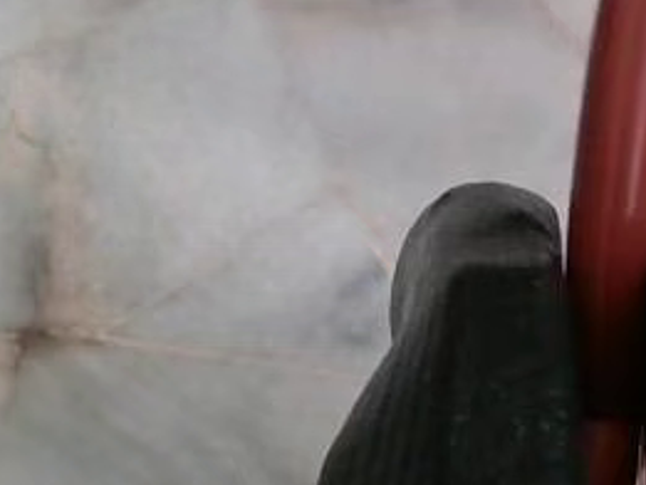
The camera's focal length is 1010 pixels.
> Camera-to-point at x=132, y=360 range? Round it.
31 inches
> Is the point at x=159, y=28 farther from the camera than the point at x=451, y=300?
Yes
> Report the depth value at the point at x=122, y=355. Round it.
31 inches
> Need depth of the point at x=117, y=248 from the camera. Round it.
32 inches
